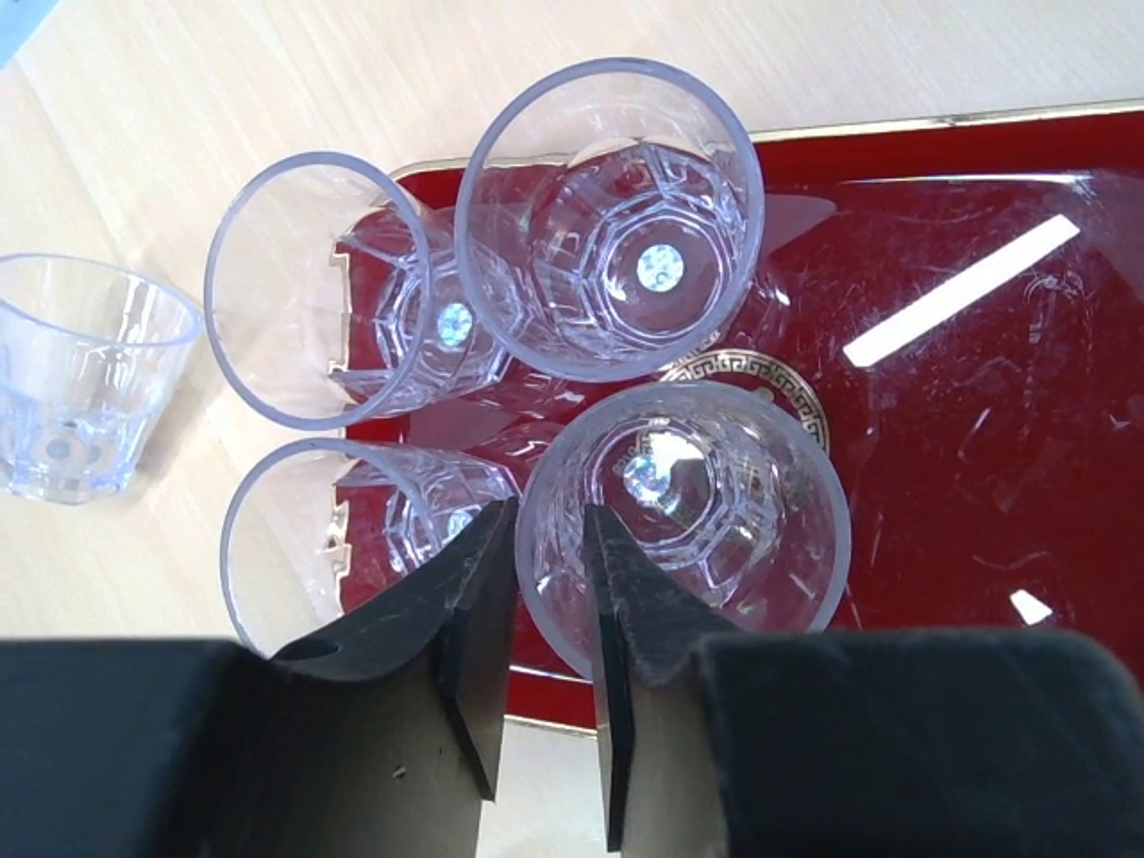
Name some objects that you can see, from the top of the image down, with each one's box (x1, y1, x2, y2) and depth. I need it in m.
1. clear plastic cup: [456, 59, 763, 383]; 0.200 m
2. red tray: [509, 102, 1144, 728]; 0.182 m
3. clear plastic cup: [206, 152, 509, 431]; 0.215 m
4. clear plastic cup: [0, 254, 202, 504]; 0.226 m

